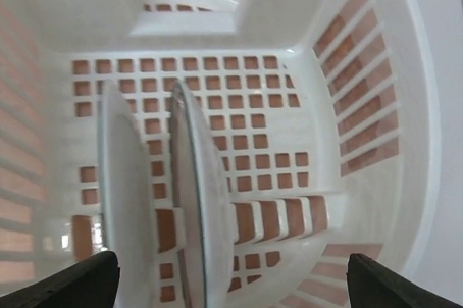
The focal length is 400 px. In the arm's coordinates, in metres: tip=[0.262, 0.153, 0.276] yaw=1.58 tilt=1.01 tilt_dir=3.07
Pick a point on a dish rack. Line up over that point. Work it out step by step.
Dish rack: pixel (289, 56)
Where the gripper would land: (219, 262)
Error right in the picture ≈ 0.083 m
Error up in the picture ≈ 0.222 m
Picture right, in the arm's axes = (cos(yaw), sin(yaw)) = (cos(1.58), sin(1.58)) = (-0.009, 1.000)
Picture up, in the arm's axes = (-sin(yaw), cos(yaw)) = (-1.000, -0.009)
Move = error right × picture right + error up × picture up = 0.083 × (-0.009, 1.000) + 0.222 × (-1.000, -0.009) = (-0.223, 0.081) m
Goal = tip + move = (0.262, 0.153) + (-0.223, 0.081) = (0.039, 0.234) m
Distance to move = √((-0.223)² + 0.081²) = 0.237 m
Lined up before moving (within 0.02 m)? 0.237 ≥ 0.02, so no
